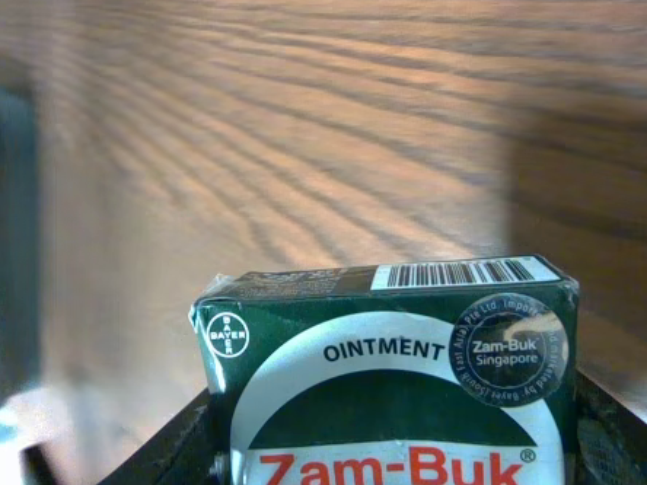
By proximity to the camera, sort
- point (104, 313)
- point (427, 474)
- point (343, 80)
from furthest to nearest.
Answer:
point (104, 313) > point (343, 80) > point (427, 474)

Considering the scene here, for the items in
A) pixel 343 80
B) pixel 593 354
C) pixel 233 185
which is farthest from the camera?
pixel 233 185

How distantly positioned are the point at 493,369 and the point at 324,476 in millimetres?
33

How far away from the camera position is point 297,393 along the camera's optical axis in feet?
0.249

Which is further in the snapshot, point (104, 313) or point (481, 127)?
point (104, 313)

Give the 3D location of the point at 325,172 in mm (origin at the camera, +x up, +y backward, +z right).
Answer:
(26, -178, 1)

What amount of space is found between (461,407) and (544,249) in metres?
0.064

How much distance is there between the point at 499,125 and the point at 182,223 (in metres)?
0.192

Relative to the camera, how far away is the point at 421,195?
14.6cm

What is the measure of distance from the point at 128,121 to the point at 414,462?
29.5 cm

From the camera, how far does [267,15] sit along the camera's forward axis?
19.5 centimetres

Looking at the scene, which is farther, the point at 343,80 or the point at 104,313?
the point at 104,313

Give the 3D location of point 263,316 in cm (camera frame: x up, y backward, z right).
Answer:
(-1.2, -7.6, -0.9)

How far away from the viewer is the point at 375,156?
159 millimetres

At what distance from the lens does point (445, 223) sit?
0.141m

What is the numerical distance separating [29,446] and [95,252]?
0.434 meters

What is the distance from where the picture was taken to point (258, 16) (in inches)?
7.87

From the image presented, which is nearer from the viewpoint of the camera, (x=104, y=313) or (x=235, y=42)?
(x=235, y=42)

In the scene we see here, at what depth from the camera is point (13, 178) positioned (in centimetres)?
47.6

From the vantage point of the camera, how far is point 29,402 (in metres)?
0.627

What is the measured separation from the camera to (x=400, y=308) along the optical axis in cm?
7.1

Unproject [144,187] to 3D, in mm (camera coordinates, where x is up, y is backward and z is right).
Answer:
(34, -303, -108)

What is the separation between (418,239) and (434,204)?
13mm
